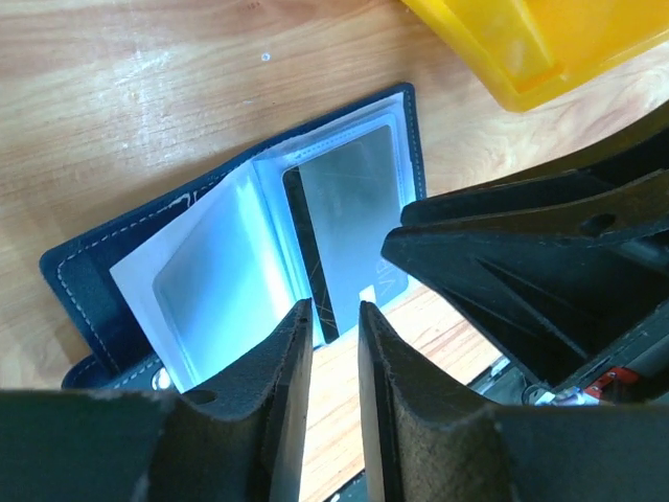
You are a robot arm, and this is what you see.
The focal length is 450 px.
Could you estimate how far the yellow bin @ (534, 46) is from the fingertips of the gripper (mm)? 129mm.
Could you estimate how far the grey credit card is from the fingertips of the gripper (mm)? 55mm.
